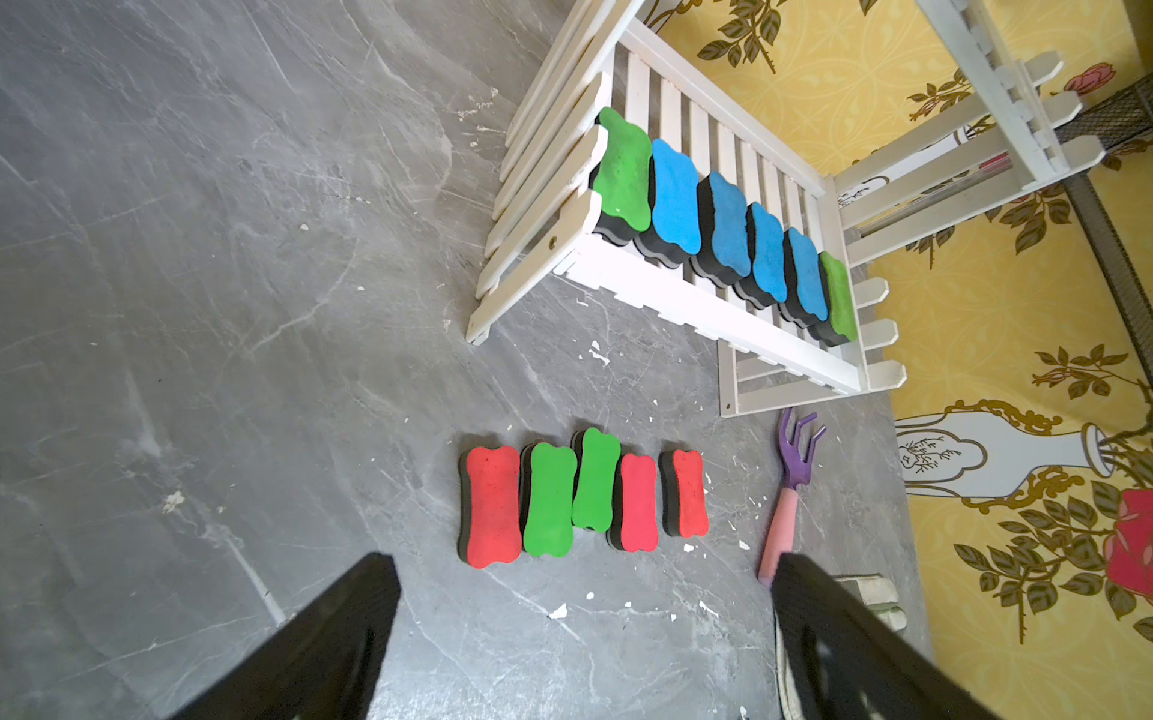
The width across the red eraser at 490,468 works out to 3.8 centimetres.
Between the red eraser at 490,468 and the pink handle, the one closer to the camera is the red eraser.
